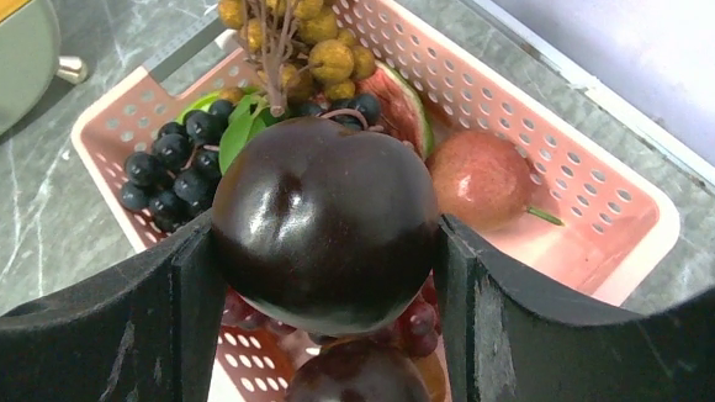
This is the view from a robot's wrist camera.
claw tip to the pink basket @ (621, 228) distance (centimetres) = 18
